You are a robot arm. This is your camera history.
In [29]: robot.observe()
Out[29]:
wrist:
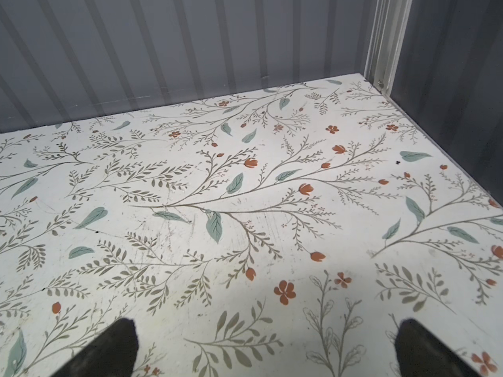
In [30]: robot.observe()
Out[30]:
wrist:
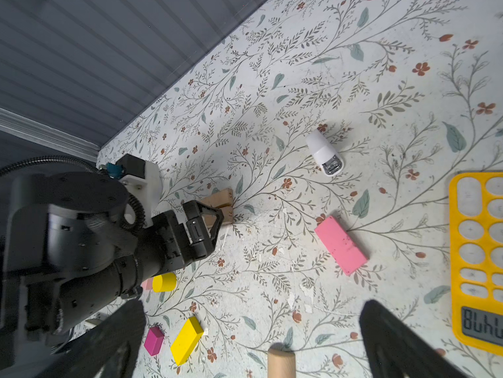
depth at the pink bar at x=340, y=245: 10.0 in
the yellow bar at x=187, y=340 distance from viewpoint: 13.8 in
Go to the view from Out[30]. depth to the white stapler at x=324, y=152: 10.3 in
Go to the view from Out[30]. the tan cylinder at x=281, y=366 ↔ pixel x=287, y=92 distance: 14.4 in
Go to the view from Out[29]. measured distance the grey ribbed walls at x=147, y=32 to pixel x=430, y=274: 17.5 in
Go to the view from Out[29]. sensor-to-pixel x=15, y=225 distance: 11.5 in
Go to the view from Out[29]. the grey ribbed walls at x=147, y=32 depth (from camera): 15.5 in
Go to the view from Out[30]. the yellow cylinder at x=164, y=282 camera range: 15.7 in
